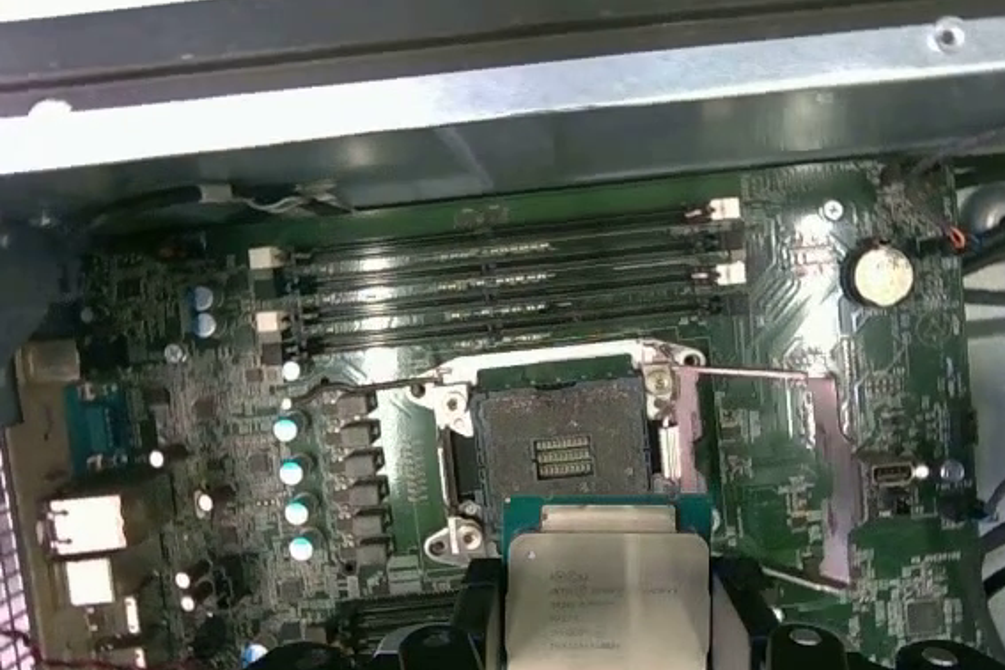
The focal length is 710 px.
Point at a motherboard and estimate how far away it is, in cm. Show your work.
Pixel: (312, 403)
Opposite edges: (73, 470), (969, 403)
Apparent span = sqrt((969 - 73)**2 + (470 - 403)**2) = 899 px
Actual span ~ 30.7 cm
Depth = focal length * actual span / apparent span = 710 * 30.7 / 899 = 24.2 cm
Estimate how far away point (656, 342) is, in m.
0.240
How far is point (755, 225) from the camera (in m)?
0.239
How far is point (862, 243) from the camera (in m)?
0.238
